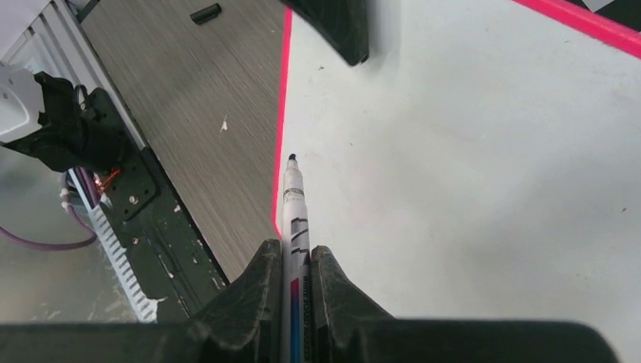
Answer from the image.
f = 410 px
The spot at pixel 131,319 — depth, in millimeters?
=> 495
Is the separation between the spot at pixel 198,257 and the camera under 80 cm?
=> Yep
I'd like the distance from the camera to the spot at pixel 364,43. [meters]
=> 0.204
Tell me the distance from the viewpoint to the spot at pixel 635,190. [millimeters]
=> 178
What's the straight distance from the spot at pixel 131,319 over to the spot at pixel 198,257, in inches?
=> 4.9
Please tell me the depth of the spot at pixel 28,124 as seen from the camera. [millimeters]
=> 398
